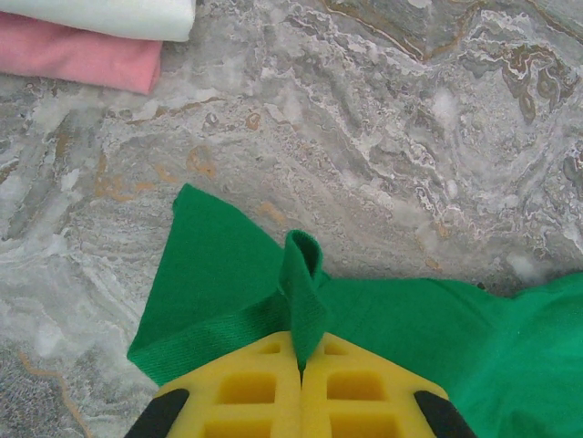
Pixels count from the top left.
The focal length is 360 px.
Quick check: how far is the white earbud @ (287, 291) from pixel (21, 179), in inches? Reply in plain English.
This photo doesn't show any white earbud.
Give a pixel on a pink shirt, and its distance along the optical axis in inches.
(82, 57), 6.2 inches
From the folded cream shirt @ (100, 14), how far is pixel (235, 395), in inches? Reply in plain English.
Close to 5.9 inches.
